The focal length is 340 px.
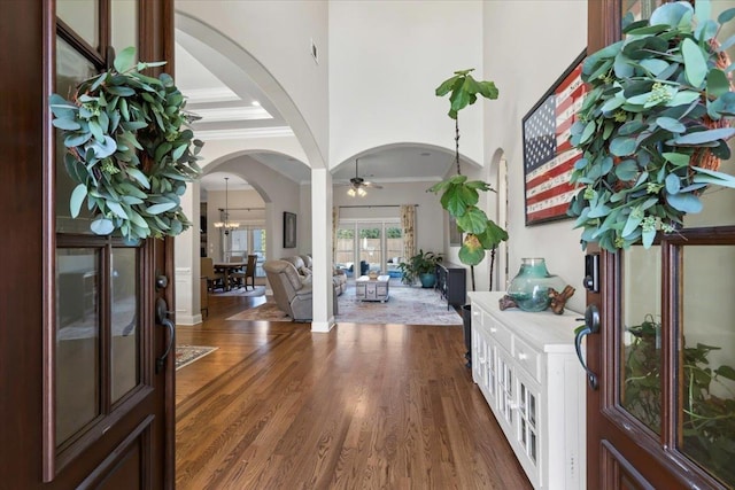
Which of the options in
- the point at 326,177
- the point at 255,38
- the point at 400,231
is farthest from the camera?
the point at 400,231

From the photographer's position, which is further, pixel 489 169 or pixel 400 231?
pixel 400 231

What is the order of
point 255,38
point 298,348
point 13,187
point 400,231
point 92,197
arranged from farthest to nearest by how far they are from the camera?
point 400,231 > point 298,348 > point 255,38 > point 92,197 > point 13,187

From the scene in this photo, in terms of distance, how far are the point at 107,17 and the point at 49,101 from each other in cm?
42

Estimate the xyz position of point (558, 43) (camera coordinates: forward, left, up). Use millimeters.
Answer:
(2445, -1362, 1440)

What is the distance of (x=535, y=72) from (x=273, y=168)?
23.0 feet

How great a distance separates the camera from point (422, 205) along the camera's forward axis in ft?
33.2

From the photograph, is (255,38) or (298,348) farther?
(298,348)

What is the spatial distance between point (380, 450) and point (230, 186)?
10685mm

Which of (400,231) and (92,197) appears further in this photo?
(400,231)

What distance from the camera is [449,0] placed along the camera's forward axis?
4812 millimetres

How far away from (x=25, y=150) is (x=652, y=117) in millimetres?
1191

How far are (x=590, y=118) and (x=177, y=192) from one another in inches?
44.1

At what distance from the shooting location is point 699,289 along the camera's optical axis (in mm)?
744

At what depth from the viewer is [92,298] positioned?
2.92 ft

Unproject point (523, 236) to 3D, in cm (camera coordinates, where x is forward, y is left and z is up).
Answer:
(319, -145, 7)

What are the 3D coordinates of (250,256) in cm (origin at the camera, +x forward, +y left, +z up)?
(1011, 343, -34)

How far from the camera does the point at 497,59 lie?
3.97 m

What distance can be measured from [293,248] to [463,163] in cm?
538

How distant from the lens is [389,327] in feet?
17.0

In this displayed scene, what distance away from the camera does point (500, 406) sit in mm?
2293

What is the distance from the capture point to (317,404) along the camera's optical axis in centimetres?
273

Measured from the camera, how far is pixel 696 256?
2.39 feet
